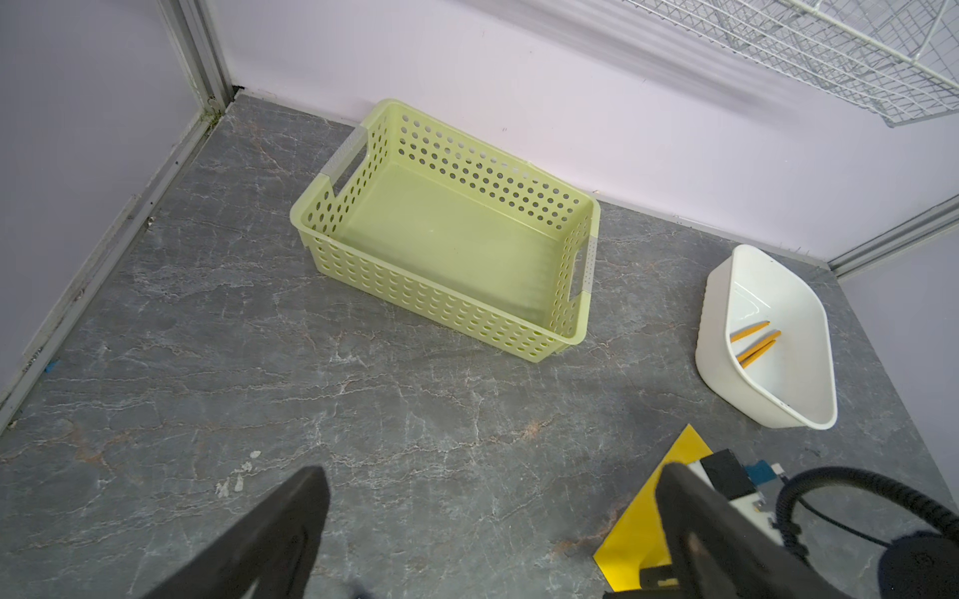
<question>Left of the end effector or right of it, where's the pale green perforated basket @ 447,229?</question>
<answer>left</answer>
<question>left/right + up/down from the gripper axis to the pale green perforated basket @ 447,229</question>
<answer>left: 4.5 centimeters / down: 4.0 centimeters</answer>
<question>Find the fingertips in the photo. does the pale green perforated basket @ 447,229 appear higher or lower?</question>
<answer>higher</answer>
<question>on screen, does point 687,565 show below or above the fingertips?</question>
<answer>below</answer>
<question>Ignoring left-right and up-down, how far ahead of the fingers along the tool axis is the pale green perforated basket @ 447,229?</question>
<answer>approx. 37.4 centimeters</answer>
